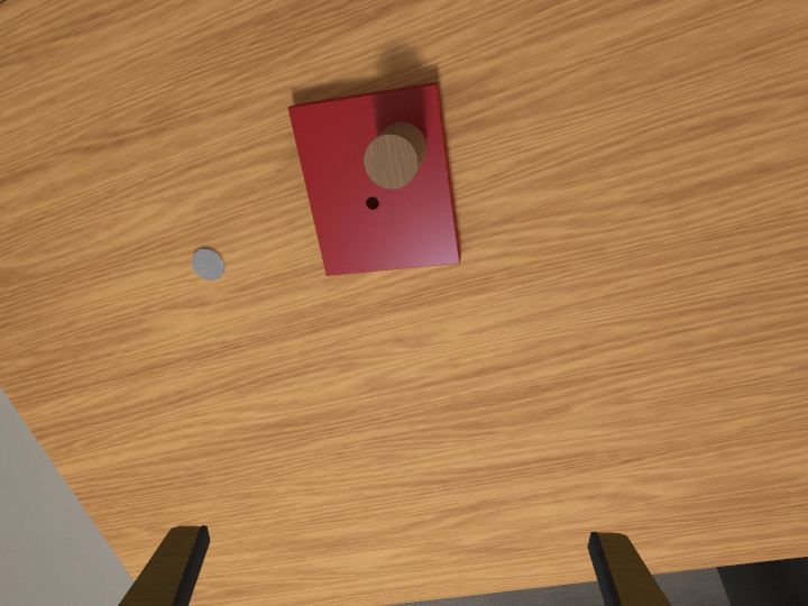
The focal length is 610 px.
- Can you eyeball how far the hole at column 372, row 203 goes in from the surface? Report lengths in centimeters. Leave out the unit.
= 1.0
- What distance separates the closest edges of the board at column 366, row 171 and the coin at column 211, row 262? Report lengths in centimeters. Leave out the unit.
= 7.3
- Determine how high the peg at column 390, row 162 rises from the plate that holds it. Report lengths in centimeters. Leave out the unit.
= 3.9
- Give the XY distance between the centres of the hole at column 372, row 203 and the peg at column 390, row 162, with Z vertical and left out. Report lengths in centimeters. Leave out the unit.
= 3.8
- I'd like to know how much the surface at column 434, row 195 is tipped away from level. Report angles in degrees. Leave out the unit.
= 0
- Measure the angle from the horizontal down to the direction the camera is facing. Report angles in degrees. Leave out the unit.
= 63
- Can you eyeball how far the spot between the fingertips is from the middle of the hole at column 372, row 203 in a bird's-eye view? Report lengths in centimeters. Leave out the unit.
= 5.7
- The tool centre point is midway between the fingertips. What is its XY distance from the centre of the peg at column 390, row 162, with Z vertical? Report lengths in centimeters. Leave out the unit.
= 5.6
